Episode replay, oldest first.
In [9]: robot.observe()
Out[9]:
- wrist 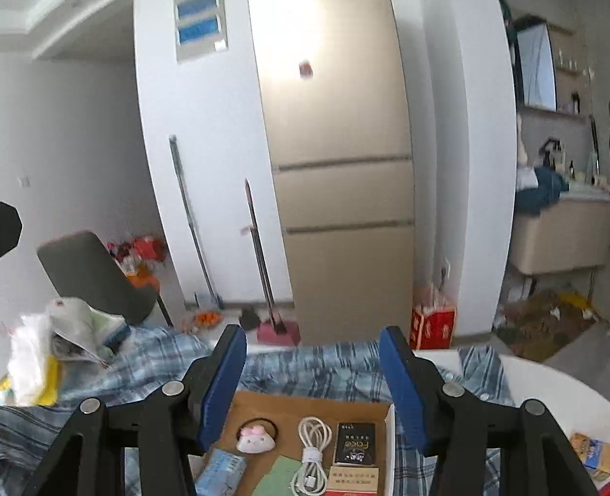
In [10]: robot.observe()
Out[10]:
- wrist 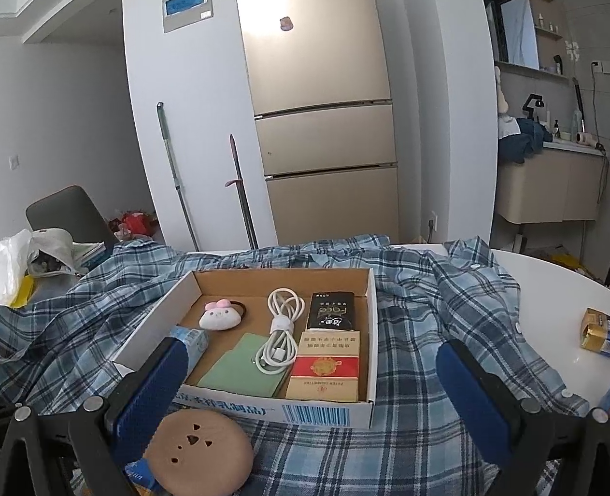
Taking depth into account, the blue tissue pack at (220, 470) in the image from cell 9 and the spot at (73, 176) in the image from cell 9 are 3024mm apart.
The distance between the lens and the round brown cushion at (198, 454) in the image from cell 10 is 163mm.
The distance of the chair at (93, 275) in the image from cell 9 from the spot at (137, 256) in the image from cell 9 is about 1836mm.
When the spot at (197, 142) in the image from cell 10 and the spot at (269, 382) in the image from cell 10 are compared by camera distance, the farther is the spot at (197, 142) in the image from cell 10.
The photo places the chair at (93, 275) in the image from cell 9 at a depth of 938mm.
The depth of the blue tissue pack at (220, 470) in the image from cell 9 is 266mm.
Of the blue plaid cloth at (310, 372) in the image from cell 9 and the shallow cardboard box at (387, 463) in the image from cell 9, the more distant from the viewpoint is the blue plaid cloth.
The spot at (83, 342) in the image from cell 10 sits 310mm from the camera.
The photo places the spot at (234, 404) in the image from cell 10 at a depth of 204mm.
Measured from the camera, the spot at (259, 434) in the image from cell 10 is 201mm away.
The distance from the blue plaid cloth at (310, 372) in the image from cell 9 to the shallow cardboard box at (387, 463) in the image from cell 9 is 198mm.
